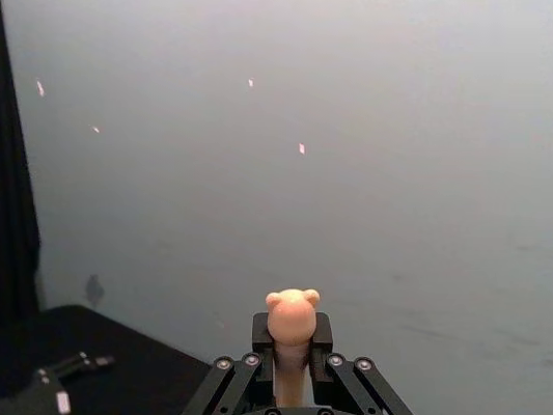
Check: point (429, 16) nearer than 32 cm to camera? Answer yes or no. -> No.
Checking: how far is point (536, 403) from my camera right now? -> It's roughly 42.2 cm from the lens.
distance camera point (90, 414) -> Around 55.4 cm.
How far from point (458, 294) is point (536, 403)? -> Just about 12.8 cm.
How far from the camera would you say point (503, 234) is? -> Somewhere near 41.0 cm.
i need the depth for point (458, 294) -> The depth is 44.4 cm.
